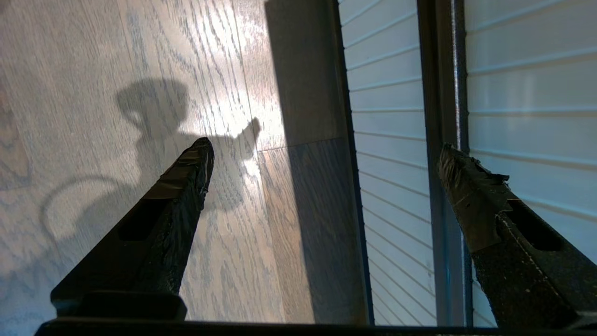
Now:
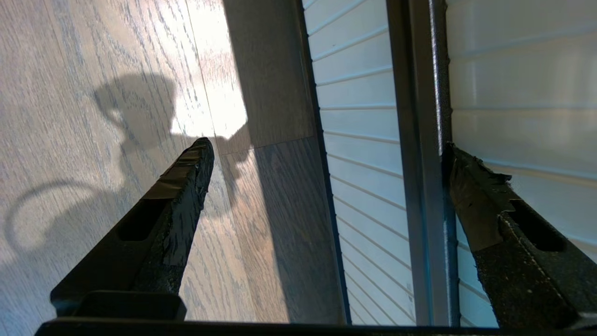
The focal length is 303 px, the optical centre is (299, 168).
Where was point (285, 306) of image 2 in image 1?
[309, 293]
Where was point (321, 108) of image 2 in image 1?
[353, 111]
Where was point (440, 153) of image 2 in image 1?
[458, 146]
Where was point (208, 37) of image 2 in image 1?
[252, 47]
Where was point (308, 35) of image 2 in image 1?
[344, 48]
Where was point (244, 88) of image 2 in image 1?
[281, 93]
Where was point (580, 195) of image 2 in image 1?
[563, 175]
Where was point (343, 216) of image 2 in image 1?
[369, 206]
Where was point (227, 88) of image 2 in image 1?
[266, 92]
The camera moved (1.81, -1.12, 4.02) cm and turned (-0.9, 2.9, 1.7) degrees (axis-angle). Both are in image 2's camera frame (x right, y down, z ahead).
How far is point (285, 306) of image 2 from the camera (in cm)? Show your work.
Match in image 1: (309, 293)
Lens distortion: small
With the camera's turn undone = (309, 293) rotated by (0.9, -2.9, -1.7) degrees = (297, 287)
Parallax in y = 287 − 306 = -19 px
Pixels from centre = 287 − 168 = 119 px
Depth = (focal length × move down − pixels from centre × move ahead) ÷ parallax = (303 × (-1.12) − 119 × 4.02) ÷ (-19) = (-339.36 − 478.38) ÷ (-19) = -817.74 ÷ (-19) = 43.0 cm
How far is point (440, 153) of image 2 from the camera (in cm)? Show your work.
Match in image 1: (458, 146)
Lens distortion: small
With the camera's turn undone = (458, 146) rotated by (0.9, -2.9, -1.7) degrees = (438, 137)
Parallax in y = 137 − 153 = -16 px
Pixels from centre = 137 − 168 = -31 px
Depth = (focal length × move down − pixels from centre × move ahead) ÷ parallax = (303 × (-1.12) − (-31) × 4.02) ÷ (-16) = (-339.36 − (-124.62)) ÷ (-16) = -214.74 ÷ (-16) = 13.4 cm
